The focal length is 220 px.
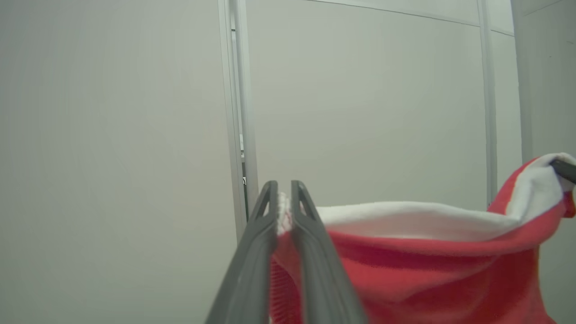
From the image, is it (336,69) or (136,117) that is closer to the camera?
(136,117)

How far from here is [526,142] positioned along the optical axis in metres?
0.896

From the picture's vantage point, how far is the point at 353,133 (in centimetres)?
74.4

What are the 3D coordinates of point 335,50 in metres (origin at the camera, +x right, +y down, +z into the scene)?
(0.152, -0.393, 0.713)

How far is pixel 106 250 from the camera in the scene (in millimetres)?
533

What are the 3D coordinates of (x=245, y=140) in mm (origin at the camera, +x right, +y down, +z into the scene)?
(-127, -91, 649)

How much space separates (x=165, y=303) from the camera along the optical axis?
578mm

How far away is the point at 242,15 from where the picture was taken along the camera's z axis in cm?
63.0

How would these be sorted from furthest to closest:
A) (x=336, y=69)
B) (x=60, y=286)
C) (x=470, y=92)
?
(x=470, y=92), (x=336, y=69), (x=60, y=286)

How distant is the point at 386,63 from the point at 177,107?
2.280ft

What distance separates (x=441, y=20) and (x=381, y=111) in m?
0.458

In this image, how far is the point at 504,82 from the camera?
3.003ft

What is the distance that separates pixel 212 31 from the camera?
0.607 meters

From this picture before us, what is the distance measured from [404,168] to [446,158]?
0.203 metres

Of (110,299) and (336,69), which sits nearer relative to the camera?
(110,299)

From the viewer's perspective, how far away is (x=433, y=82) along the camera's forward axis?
32.26 inches

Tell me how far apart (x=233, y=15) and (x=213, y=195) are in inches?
20.45
